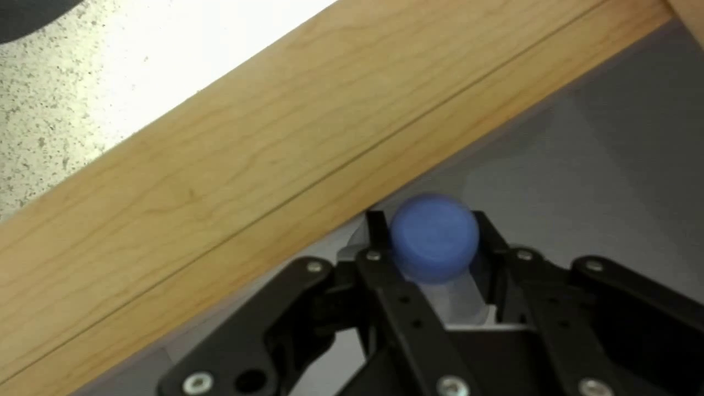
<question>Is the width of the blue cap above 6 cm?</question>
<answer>no</answer>
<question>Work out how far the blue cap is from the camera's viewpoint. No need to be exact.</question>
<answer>about 15 cm</answer>
